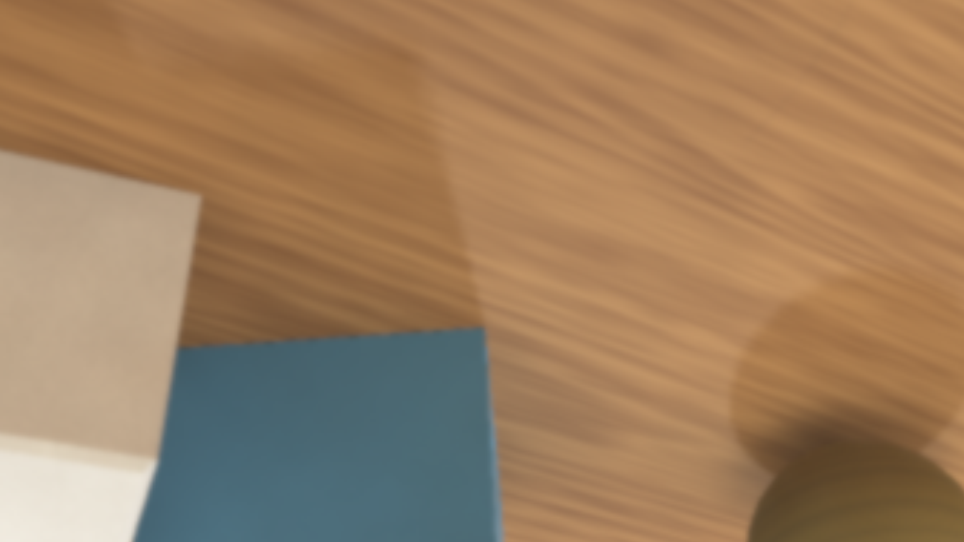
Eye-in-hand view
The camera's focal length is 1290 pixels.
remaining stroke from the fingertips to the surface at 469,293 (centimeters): 7.8
